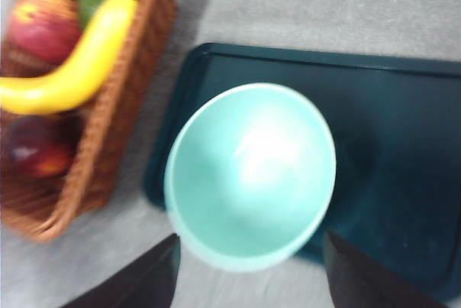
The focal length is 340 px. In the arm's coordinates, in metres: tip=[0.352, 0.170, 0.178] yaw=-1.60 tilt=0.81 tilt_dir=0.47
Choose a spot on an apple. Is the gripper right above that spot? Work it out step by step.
Apple: at (45, 27)
Where the gripper would land: (339, 260)
Error right in the picture ≈ -0.246 m
Error up in the picture ≈ 0.216 m
Picture right, in the arm's axes = (cos(yaw), sin(yaw)) = (cos(-1.60), sin(-1.60)) = (-0.029, -1.000)
Picture up, in the arm's axes = (-sin(yaw), cos(yaw)) = (1.000, -0.029)
Move = error right * picture right + error up * picture up = -0.246 * (-0.029, -1.000) + 0.216 * (1.000, -0.029) = (0.223, 0.240) m
Target = tip + move = (0.352, 0.170) + (0.223, 0.240) = (0.575, 0.410) m
Length of the move = sqrt(0.223^2 + 0.240^2) = 0.328 m
Lined up (within 0.02 m)? 0.328 >= 0.02, so no
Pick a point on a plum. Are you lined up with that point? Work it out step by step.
Plum: at (34, 147)
Where the gripper would land: (339, 260)
Error right in the picture ≈ -0.245 m
Error up in the picture ≈ 0.096 m
Picture right, in the arm's axes = (cos(yaw), sin(yaw)) = (cos(-1.60), sin(-1.60)) = (-0.029, -1.000)
Picture up, in the arm's axes = (-sin(yaw), cos(yaw)) = (1.000, -0.029)
Move = error right * picture right + error up * picture up = -0.245 * (-0.029, -1.000) + 0.096 * (1.000, -0.029) = (0.103, 0.242) m
Target = tip + move = (0.352, 0.170) + (0.103, 0.242) = (0.455, 0.412) m
Length of the move = sqrt(0.103^2 + 0.242^2) = 0.263 m
Lined up (within 0.02 m)? 0.263 >= 0.02, so no
